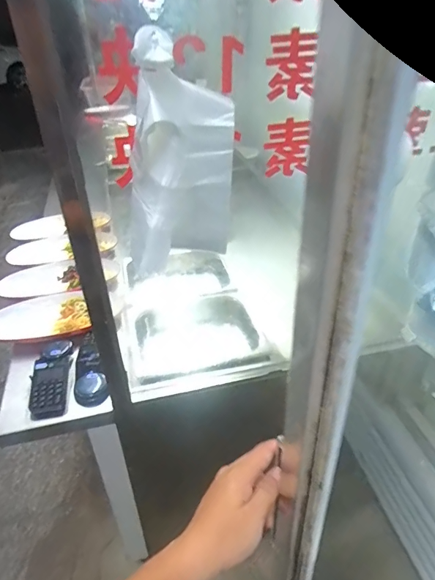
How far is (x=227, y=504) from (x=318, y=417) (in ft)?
0.508

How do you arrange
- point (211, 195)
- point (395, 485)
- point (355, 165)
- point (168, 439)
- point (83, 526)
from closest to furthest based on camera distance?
point (355, 165)
point (211, 195)
point (168, 439)
point (395, 485)
point (83, 526)

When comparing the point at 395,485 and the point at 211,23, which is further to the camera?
the point at 395,485

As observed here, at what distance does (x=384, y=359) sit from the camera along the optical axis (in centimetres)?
120.0

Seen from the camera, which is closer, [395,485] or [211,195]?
[211,195]

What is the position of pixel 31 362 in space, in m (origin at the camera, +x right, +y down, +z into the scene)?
(-0.416, 0.163, 0.936)

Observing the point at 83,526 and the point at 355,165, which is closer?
the point at 355,165

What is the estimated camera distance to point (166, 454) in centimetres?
101.5

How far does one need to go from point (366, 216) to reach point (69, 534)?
5.106 ft

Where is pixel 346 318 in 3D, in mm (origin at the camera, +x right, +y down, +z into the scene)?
(77, 17, 249)

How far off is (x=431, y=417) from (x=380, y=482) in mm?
599

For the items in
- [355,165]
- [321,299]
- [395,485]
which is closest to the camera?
[355,165]

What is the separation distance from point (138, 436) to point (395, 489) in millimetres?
767

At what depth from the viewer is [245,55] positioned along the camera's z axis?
557 mm

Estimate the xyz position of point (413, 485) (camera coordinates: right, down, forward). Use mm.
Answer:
(545, 545, 1160)

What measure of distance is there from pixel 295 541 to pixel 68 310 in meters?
0.849

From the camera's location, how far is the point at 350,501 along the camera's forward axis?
1339 millimetres

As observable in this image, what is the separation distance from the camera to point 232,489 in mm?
405

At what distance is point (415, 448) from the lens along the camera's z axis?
1184mm

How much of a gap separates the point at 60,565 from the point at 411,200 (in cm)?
145.6

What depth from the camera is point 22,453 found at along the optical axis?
1623 mm

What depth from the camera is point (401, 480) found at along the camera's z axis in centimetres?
118.9

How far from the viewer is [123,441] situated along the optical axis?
94.6cm
